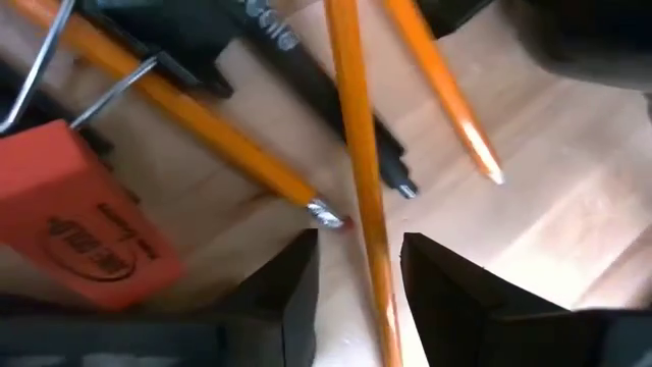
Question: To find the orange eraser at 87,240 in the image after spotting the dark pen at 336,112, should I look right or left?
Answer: left

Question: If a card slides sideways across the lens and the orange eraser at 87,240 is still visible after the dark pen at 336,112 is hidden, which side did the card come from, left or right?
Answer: right

